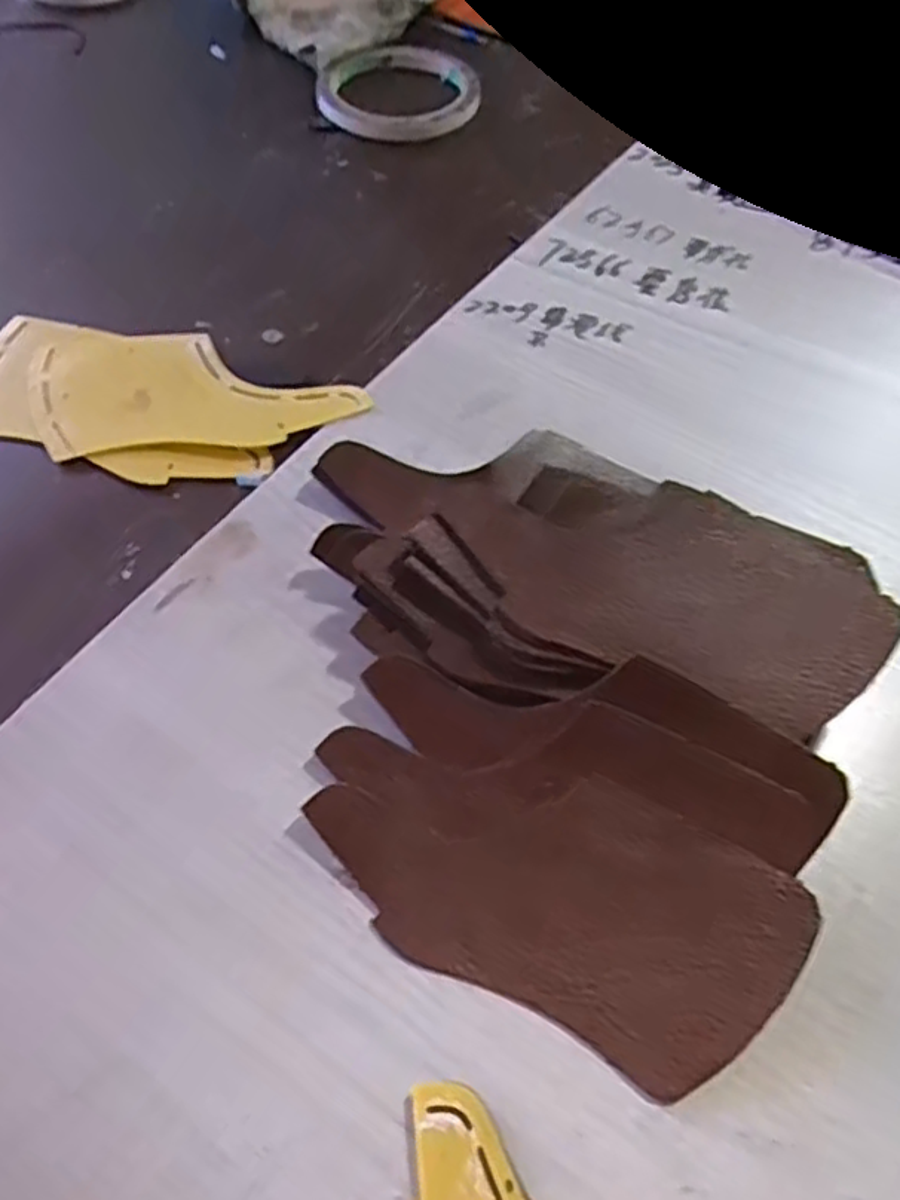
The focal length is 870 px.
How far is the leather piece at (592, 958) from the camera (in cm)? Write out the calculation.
Edges: (324, 788), (759, 1030)
True size: about 14.2 cm
Size in pixels = sqrt((759 - 324)^2 + (1030 - 788)^2) = 498 px
Depth = focal length * true size / size in pixels = 870 * 14.2 / 498 = 24.8 cm
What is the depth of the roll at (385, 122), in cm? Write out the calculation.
Edges: (314, 93), (481, 93)
True size: about 9.9 cm
Size in pixels = 481 - 314 = 167 px
Depth = focal length * true size / size in pixels = 870 * 9.9 / 167 = 51.6 cm
